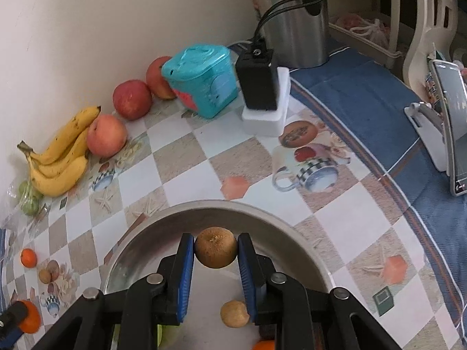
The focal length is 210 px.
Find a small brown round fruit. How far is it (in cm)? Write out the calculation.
Pixel: (214, 242)
Edges: (216, 227), (216, 268)
Size in the image = 268 - 227 = 41 px
Real size ~ 2.3 cm
Depth = focal length * real size / size in the image = 210 * 2.3 / 41 = 11.8 cm
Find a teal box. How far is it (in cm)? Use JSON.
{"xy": [199, 74], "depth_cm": 22.8}
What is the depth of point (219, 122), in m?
0.287
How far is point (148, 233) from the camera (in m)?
0.206
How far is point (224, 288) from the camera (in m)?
0.186
